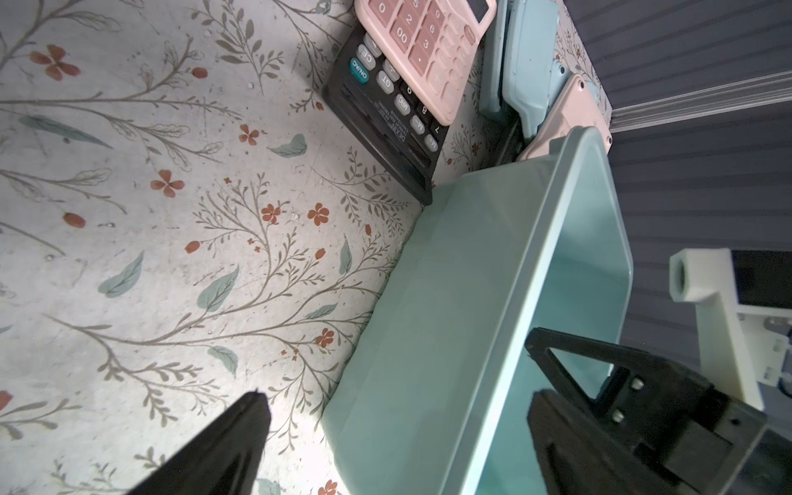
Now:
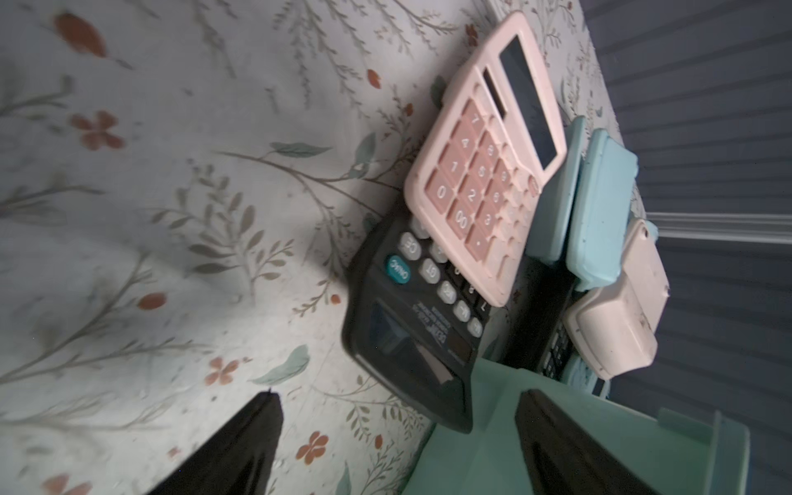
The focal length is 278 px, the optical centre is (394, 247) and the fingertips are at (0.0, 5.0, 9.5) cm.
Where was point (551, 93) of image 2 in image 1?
out of view
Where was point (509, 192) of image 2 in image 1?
[445, 30]
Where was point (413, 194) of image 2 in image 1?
[361, 7]
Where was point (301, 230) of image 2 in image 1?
[287, 46]
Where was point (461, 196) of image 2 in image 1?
[400, 17]
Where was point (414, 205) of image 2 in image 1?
[363, 17]
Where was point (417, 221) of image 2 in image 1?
[369, 38]
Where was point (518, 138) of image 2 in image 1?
out of view
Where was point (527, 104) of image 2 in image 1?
out of view
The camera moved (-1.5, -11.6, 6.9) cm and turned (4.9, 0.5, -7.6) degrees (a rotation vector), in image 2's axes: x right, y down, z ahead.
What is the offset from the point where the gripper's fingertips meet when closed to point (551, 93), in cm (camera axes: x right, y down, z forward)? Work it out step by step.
Match in image 1: out of view, so can't triangulate
Depth ≈ 19.9 cm
Right of the camera ≈ 11.2 cm
Down from the camera ≈ -10.3 cm
Offset = (right, down, depth) - fingertips = (11.2, -10.3, 19.9) - (0.0, 5.0, 9.5) = (11.2, -15.3, 10.4) cm
If I closed now, would that point be between the fingertips? no
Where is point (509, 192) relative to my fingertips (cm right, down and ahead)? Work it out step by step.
Match in image 1: (445, 30)
Lens distortion: small, but non-square pixels can throw off triangulation
Depth ≈ 19.4 cm
Right of the camera ≈ 8.0 cm
Down from the camera ≈ -3.6 cm
Offset = (right, down, depth) - fingertips = (8.0, -3.6, 19.4) - (0.0, 5.0, 9.5) = (8.0, -8.6, 9.9) cm
If I closed now, would that point be between the fingertips? no
